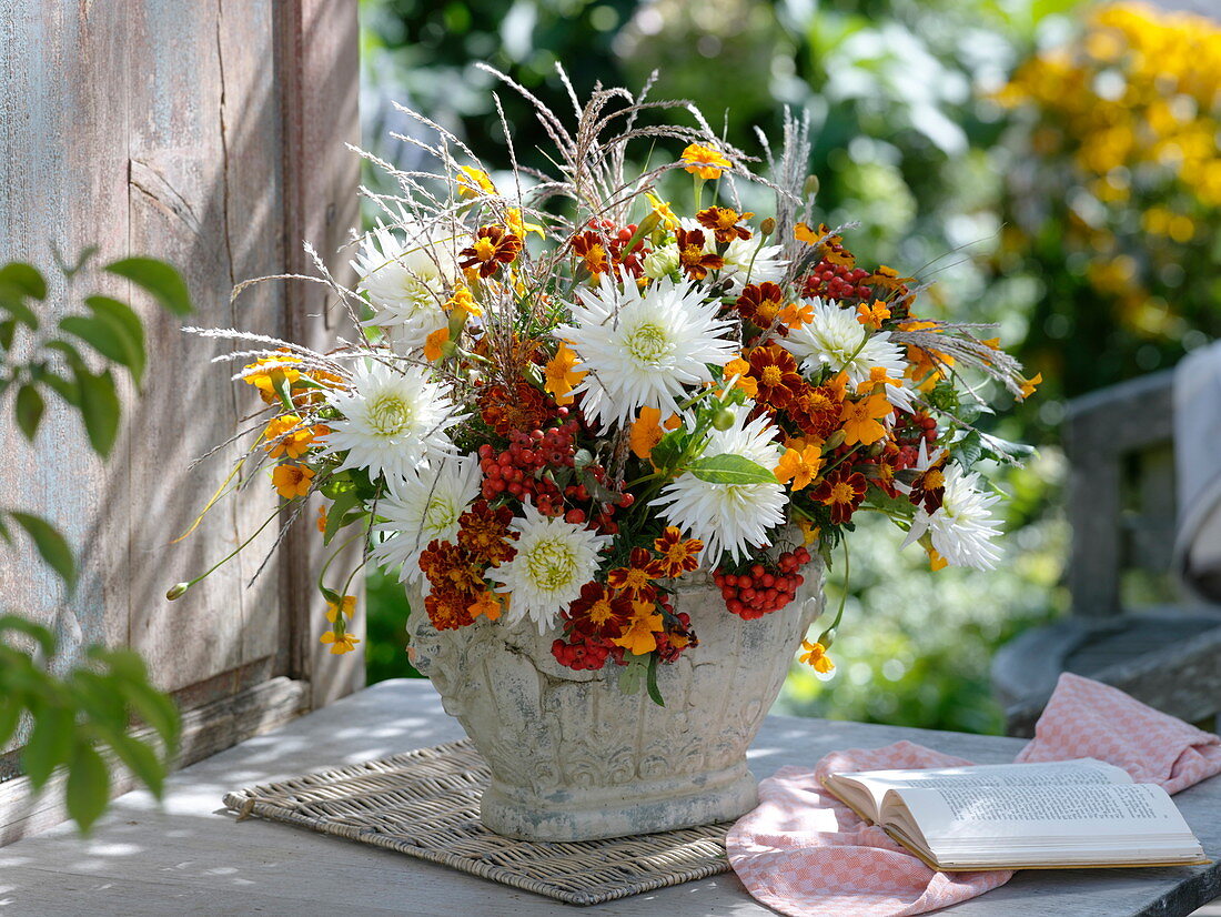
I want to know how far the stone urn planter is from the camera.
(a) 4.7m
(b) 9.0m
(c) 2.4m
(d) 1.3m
(d)
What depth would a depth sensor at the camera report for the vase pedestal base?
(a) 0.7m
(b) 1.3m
(b)
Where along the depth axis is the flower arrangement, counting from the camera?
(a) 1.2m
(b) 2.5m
(a)
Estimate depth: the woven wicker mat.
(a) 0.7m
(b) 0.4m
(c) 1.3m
(c)
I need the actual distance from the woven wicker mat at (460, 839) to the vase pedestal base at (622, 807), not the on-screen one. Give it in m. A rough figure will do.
0.1m
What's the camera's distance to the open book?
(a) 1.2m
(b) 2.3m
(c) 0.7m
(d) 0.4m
(a)
